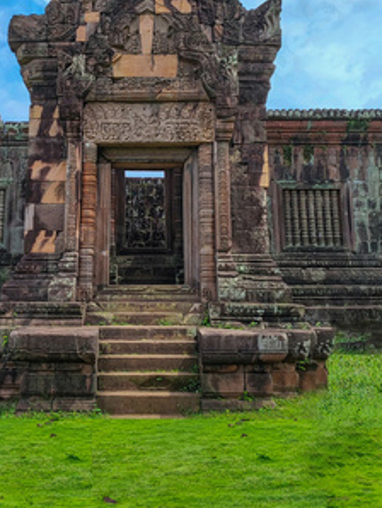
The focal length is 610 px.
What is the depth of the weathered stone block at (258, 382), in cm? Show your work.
Opposite edges: (244, 383), (273, 383)
Actual size ≈ 30.0 cm
Size in pixels = 273 - 244 = 29 px
Depth = focal length · actual size / size in pixels = 610 · 30.0 / 29 = 631.0 cm
